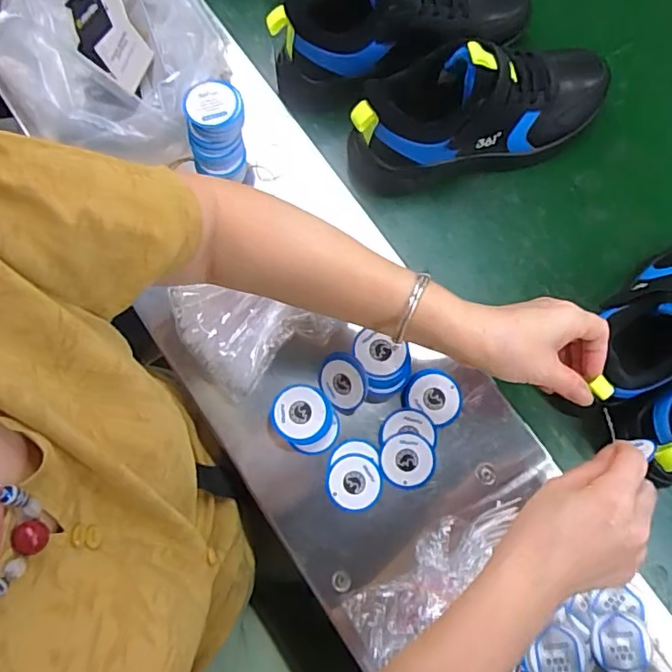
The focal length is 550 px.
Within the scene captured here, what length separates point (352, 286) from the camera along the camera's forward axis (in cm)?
41.0

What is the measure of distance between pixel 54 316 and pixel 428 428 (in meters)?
0.318

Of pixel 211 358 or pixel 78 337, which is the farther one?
pixel 211 358

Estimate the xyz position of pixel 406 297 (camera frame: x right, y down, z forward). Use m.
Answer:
(0.051, -0.029, 0.405)

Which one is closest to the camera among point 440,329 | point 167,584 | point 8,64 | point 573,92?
point 167,584

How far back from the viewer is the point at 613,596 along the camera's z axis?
469 mm

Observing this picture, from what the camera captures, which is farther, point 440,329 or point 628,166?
point 628,166

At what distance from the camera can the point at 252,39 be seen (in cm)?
62.3

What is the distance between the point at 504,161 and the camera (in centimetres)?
56.7

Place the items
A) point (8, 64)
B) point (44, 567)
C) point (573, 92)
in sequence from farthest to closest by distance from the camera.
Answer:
point (573, 92) → point (8, 64) → point (44, 567)

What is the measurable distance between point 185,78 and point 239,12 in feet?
0.563

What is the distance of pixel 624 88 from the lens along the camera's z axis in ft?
1.978

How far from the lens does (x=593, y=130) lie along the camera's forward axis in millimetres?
588

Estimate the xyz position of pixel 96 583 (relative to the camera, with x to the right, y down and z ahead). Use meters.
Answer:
(-0.134, 0.138, 0.308)

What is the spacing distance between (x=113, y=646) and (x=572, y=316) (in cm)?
35.4

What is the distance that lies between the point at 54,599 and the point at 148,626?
63mm

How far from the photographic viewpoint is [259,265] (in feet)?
1.357

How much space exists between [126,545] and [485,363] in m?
0.265

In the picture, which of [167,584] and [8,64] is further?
[8,64]

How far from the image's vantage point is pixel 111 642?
29.6cm

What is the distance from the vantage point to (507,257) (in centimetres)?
56.4

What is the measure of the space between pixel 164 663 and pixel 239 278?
256mm

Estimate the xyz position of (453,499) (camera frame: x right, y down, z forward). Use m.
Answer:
(0.104, 0.145, 0.490)
